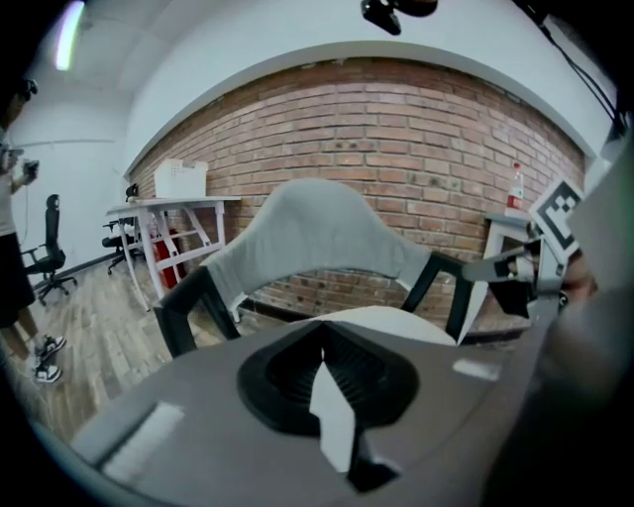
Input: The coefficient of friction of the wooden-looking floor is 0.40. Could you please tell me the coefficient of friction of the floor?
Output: It is 0.40.
Input: From this vantage point, how far off is the backrest at 317,233? Use centimeters. Roughly is fine. Format: JSON
Output: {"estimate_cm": 42}
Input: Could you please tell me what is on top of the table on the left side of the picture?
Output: It is a white box.
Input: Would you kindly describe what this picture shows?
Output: A fisheye view of a room with a curved-looking brick wall, a pale-backed chair in the middle, a white table with a box on it, black office chairs, and a person standing at the left edge.
Input: Distance, the surface at 296,316 to the backrest at 317,233? Use centimeters. Roughly is fine. Format: JSON
Output: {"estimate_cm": 65}
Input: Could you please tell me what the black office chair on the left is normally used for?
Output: It is normally used for sitting on, often while working at a desk.
Input: Estimate the distance from the camera to the surface at 270,322. Use centimeters. Roughly is fine. Format: JSON
Output: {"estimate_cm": 91}
Input: Camera distance of the surface at 231,179? Use centimeters. Roughly is fine. Format: JSON
Output: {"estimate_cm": 74}
